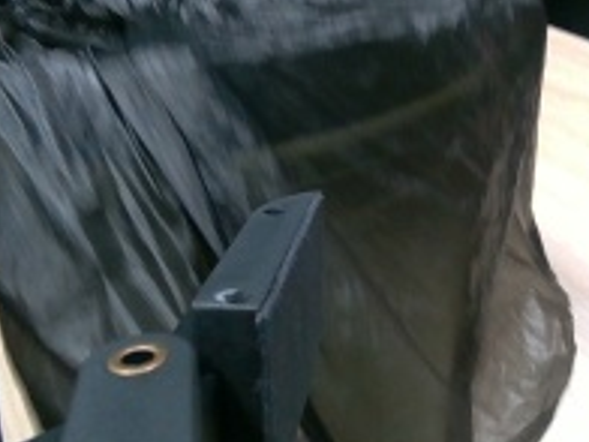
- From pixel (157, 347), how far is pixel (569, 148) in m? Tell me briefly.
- Looks like 0.489 m.
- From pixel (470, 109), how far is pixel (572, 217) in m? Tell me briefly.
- Looks like 0.276 m.
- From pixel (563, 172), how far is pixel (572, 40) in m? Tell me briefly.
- Looks like 0.267 m.
